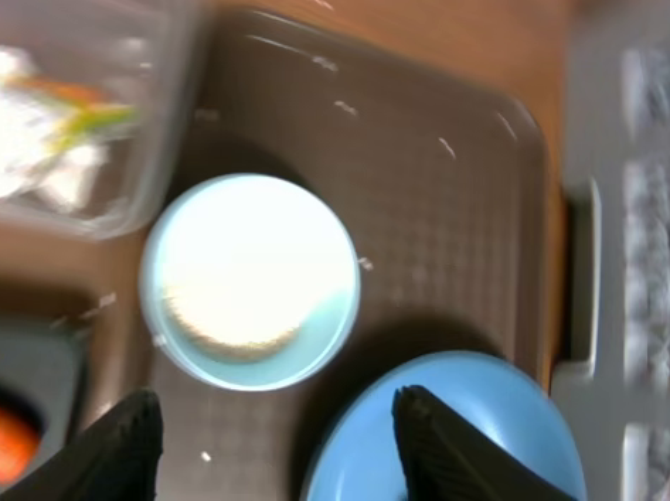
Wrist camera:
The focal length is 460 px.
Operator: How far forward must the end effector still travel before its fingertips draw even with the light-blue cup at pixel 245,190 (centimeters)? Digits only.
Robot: 18.0
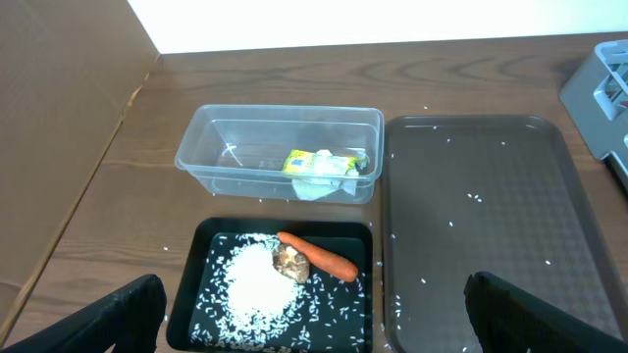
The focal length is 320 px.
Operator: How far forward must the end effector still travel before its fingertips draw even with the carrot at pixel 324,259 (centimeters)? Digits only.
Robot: 28.8
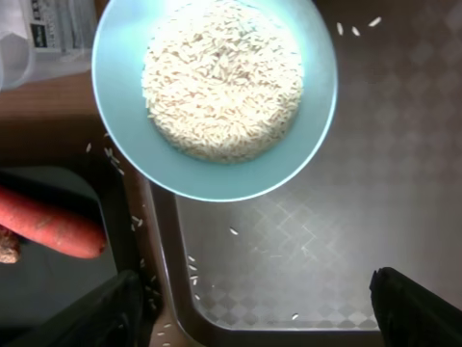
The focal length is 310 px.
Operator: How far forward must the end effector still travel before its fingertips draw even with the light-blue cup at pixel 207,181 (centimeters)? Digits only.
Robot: 9.1
